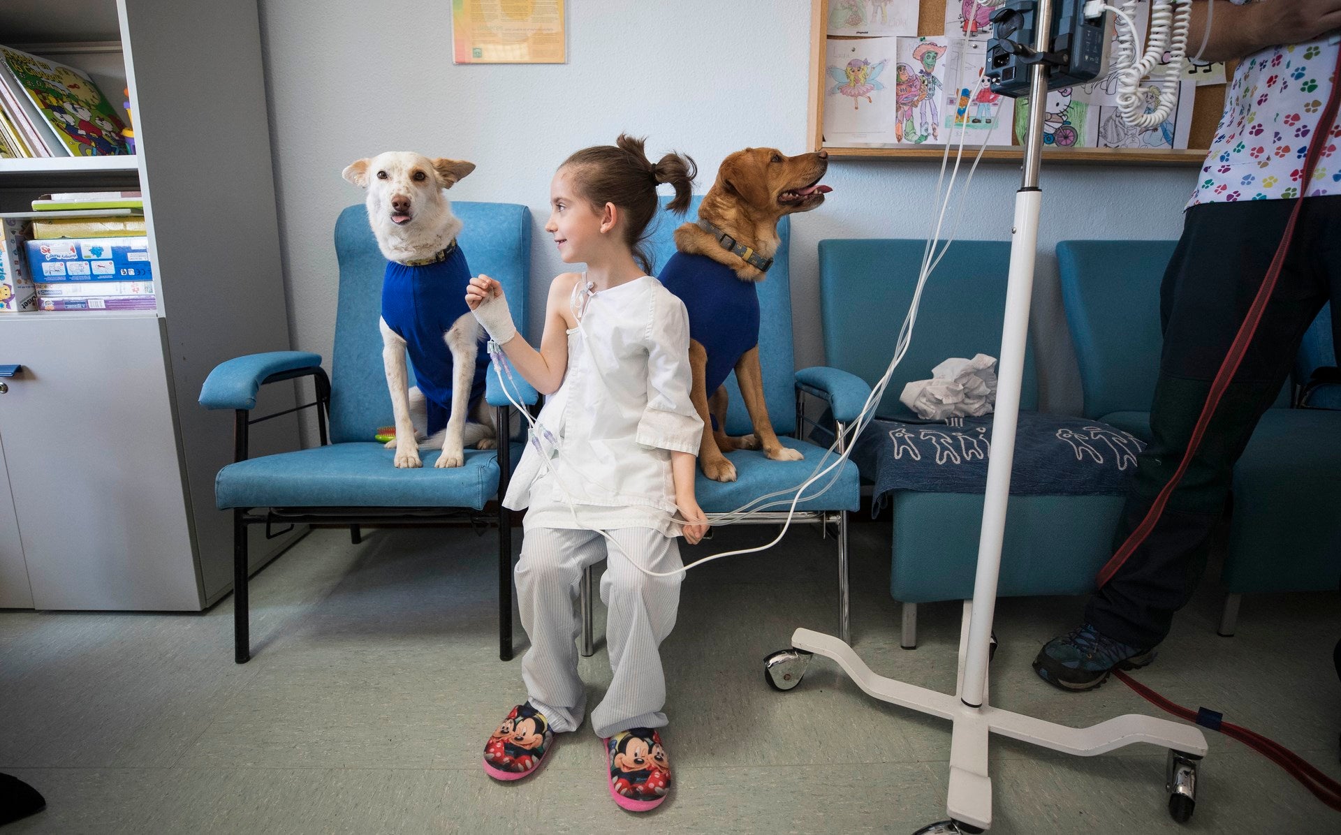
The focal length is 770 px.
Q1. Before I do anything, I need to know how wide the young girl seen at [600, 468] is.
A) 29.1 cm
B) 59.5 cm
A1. A

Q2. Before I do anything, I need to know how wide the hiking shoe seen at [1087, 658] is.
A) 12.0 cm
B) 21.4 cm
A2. A

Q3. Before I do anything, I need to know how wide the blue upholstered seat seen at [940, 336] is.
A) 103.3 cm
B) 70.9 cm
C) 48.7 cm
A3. C

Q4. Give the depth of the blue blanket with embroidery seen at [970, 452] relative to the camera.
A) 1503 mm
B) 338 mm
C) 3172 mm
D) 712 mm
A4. A

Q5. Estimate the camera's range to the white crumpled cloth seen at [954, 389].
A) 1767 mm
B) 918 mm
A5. A

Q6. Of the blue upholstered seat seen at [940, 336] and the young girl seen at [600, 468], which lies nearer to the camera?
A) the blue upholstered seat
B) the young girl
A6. B

